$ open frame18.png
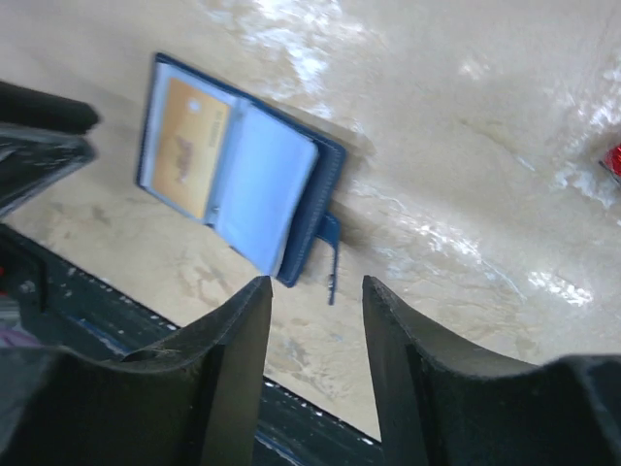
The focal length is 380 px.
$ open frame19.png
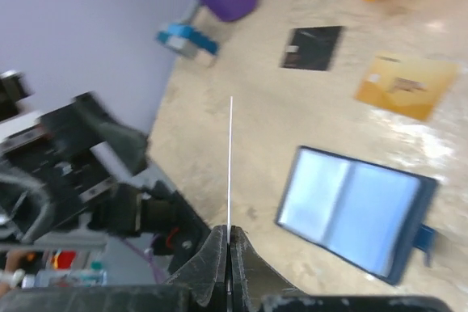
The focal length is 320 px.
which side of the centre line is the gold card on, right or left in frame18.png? Left
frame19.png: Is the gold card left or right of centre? Right
